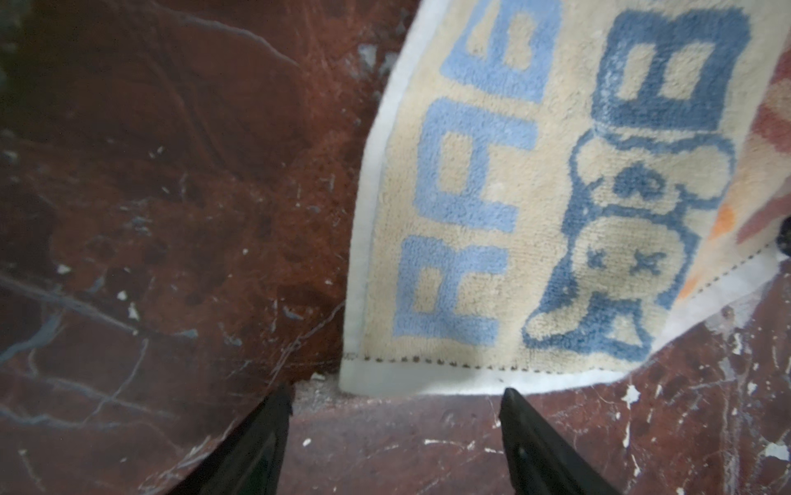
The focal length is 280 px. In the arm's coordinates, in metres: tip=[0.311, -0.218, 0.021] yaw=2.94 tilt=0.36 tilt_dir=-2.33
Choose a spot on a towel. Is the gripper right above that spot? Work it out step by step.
Towel: at (572, 203)
Where the gripper would land: (386, 387)
Offset right in the picture ≈ 0.067 m
Offset up in the picture ≈ 0.064 m
Picture right, in the arm's axes = (cos(yaw), sin(yaw)) = (cos(2.94), sin(2.94)) = (-0.980, 0.200)
Picture up, in the arm's axes = (-sin(yaw), cos(yaw)) = (-0.200, -0.980)
Move = offset right · picture right + offset up · picture up = 0.067 · (-0.980, 0.200) + 0.064 · (-0.200, -0.980) = (-0.078, -0.049) m
New position = tip + move = (0.311, -0.218) + (-0.078, -0.049) = (0.233, -0.267) m
Length of the move = √((-0.078)² + (-0.049)²) = 0.092 m
Lined up (within 0.02 m)? 0.092 ≥ 0.02, so no
